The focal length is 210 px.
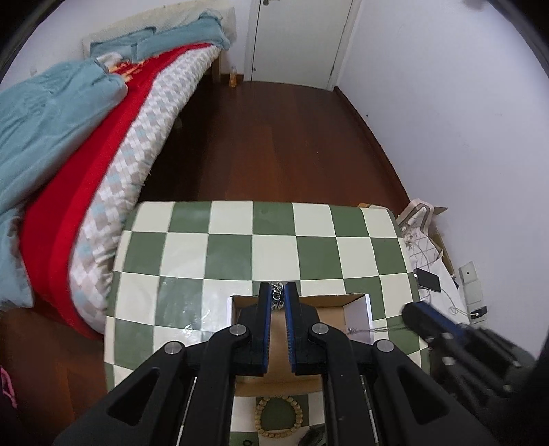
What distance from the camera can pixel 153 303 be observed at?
0.270m

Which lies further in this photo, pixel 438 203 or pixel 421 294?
pixel 438 203

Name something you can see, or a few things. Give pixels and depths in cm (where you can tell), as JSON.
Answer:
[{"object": "wooden bead bracelet", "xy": [279, 416]}, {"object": "green-and-white checkered table", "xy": [270, 247], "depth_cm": 34.7}, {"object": "open cardboard box", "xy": [357, 310], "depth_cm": 26.8}, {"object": "silver chain", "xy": [277, 301]}, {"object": "bed", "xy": [85, 164]}]

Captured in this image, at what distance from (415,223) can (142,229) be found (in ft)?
2.839

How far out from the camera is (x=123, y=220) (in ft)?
1.176

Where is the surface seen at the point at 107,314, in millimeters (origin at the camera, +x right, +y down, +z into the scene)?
(-274, 132, 242)

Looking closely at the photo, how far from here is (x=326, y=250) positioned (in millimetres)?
359

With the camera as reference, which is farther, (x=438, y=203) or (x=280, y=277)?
(x=438, y=203)

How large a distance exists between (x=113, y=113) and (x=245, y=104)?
1176 millimetres

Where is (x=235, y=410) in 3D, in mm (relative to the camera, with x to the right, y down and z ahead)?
(-57, 247, 212)

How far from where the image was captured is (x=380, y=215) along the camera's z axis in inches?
16.60

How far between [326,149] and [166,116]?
3.209ft

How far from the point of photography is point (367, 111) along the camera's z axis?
1.331 m

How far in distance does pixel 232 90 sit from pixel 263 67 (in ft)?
1.361

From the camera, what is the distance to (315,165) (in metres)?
1.129

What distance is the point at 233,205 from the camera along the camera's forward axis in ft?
1.241

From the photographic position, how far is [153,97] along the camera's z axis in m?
0.530

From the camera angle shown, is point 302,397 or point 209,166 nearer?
point 302,397
